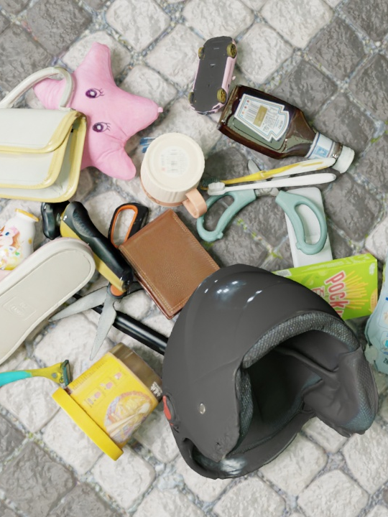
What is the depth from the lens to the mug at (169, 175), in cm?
88.9
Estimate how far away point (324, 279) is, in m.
0.905
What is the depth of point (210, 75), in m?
0.914
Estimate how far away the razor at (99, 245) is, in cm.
87.2
